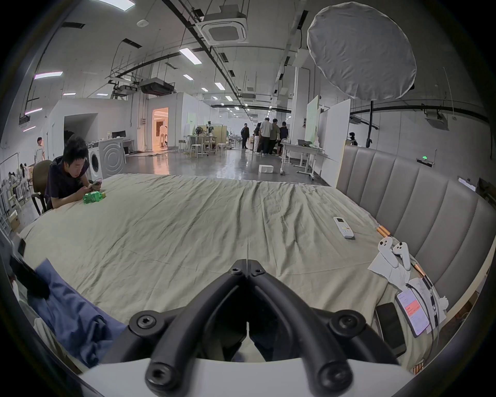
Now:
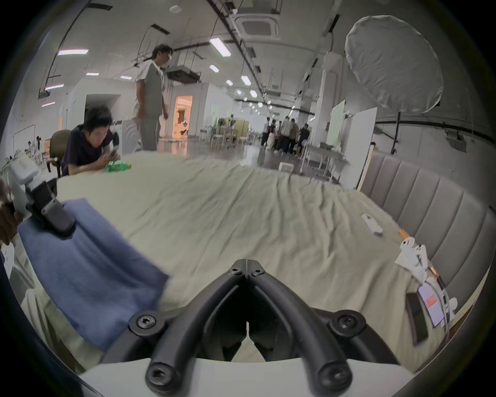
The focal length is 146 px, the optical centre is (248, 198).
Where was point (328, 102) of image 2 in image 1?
[303, 98]
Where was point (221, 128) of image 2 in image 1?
[199, 136]
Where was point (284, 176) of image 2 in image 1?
[251, 186]
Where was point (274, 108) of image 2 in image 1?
[252, 110]
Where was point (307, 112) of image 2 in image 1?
[285, 110]
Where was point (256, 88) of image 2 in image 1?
[231, 92]
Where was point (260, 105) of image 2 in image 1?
[236, 108]
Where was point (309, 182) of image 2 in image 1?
[279, 187]
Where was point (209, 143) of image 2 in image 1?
[188, 153]
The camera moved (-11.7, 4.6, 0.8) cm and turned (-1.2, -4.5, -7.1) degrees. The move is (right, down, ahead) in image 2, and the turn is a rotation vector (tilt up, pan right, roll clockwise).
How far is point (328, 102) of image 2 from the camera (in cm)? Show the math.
In image 1: (303, 98)
Lens distortion: too large to triangulate
Depth by eye ≈ 445.3 cm
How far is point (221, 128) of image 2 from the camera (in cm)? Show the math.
In image 1: (199, 136)
Lens distortion: too large to triangulate
Depth by eye ≈ 572.3 cm
